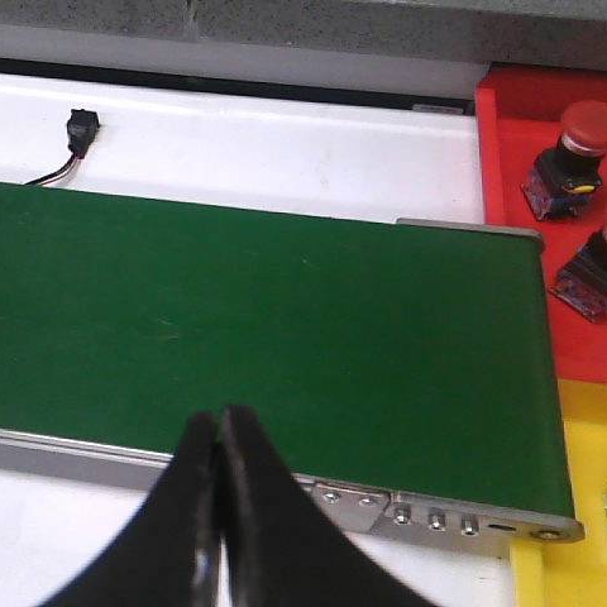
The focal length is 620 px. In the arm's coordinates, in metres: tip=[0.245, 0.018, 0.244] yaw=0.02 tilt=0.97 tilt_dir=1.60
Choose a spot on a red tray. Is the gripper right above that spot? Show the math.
Red tray: pixel (524, 101)
Going straight down, the gripper lands at: (242, 604)
Gap right in the picture ~ 0.220 m
Gap up in the picture ~ 0.337 m
Picture right, in the arm's axes = (cos(yaw), sin(yaw)) = (cos(0.02), sin(0.02)) = (1.000, 0.020)
Picture up, in the arm's axes = (-sin(yaw), cos(yaw)) = (-0.020, 1.000)
Move = gap right * picture right + gap up * picture up = 0.220 * (1.000, 0.020) + 0.337 * (-0.020, 1.000) = (0.213, 0.341) m
New position = tip + move = (0.245, 0.018) + (0.213, 0.341) = (0.458, 0.359) m
Distance to move = sqrt(0.213**2 + 0.341**2) = 0.402 m
Lined up (within 0.02 m)? 0.402 >= 0.02, so no
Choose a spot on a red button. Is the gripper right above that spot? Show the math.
Red button: pixel (591, 123)
Going straight down, the gripper lands at: (242, 604)
Gap right in the picture ~ 0.214 m
Gap up in the picture ~ 0.249 m
Picture right, in the arm's axes = (cos(yaw), sin(yaw)) = (cos(0.02), sin(0.02)) = (1.000, 0.020)
Picture up, in the arm's axes = (-sin(yaw), cos(yaw)) = (-0.020, 1.000)
Move = gap right * picture right + gap up * picture up = 0.214 * (1.000, 0.020) + 0.249 * (-0.020, 1.000) = (0.209, 0.253) m
New position = tip + move = (0.245, 0.018) + (0.209, 0.253) = (0.454, 0.271) m
Distance to move = sqrt(0.209**2 + 0.253**2) = 0.328 m
Lined up (within 0.02 m)? 0.328 >= 0.02, so no
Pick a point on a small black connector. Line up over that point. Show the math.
Small black connector: pixel (82, 125)
Going straight down, the gripper lands at: (242, 604)
Gap right in the picture ~ -0.110 m
Gap up in the picture ~ 0.338 m
Picture right, in the arm's axes = (cos(yaw), sin(yaw)) = (cos(0.02), sin(0.02)) = (1.000, 0.020)
Picture up, in the arm's axes = (-sin(yaw), cos(yaw)) = (-0.020, 1.000)
Move = gap right * picture right + gap up * picture up = -0.110 * (1.000, 0.020) + 0.338 * (-0.020, 1.000) = (-0.117, 0.336) m
New position = tip + move = (0.245, 0.018) + (-0.117, 0.336) = (0.128, 0.354) m
Distance to move = sqrt((-0.117)**2 + 0.336**2) = 0.356 m
Lined up to begin with (within 0.02 m)? 0.356 >= 0.02, so no
